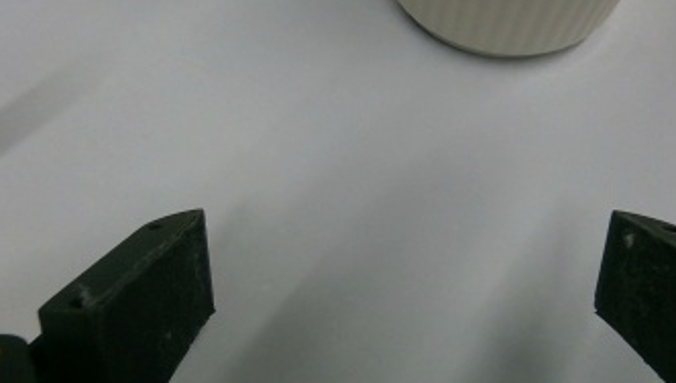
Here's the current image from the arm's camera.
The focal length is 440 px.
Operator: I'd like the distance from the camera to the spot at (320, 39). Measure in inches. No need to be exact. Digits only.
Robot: 6
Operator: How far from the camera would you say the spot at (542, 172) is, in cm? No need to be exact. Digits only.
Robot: 13
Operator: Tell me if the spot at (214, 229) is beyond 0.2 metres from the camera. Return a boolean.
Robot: False
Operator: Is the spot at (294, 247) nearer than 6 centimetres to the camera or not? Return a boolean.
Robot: False
